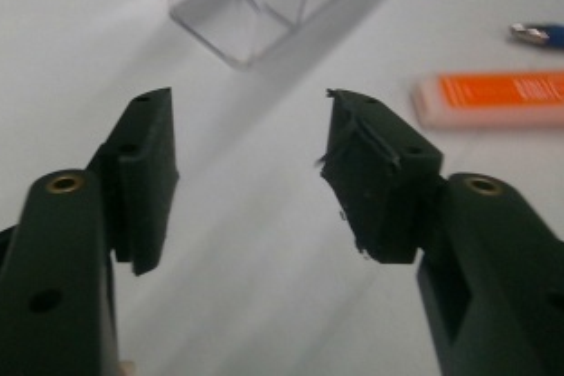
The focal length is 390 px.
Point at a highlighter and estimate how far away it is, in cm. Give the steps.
Pixel: (554, 98)
Opposite edges: (510, 72), (511, 125)
Size in pixels = √((511 − 510)² + (125 − 72)²) = 53 px
Real size ≈ 2.5 cm
Distance from the camera = focal length × real size / size in pixels = 390 × 2.5 / 53 = 18.4 cm
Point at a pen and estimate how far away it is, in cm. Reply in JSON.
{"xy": [543, 35], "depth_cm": 20.6}
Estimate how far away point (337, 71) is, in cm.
19.9
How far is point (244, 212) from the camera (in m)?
0.16
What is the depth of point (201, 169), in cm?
17.2
